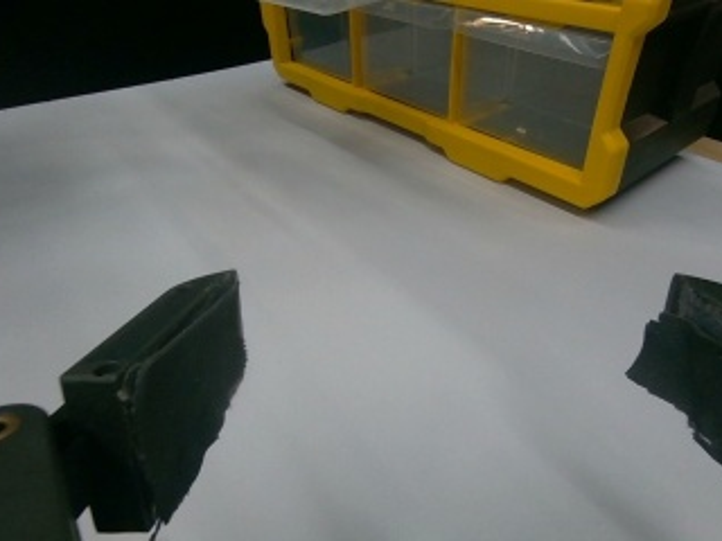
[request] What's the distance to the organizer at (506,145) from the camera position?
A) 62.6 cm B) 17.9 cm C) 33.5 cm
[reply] C) 33.5 cm
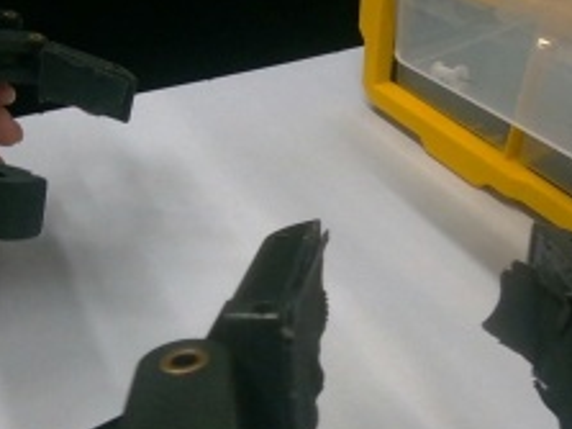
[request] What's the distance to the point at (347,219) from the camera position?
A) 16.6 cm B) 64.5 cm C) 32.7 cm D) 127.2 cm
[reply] C) 32.7 cm
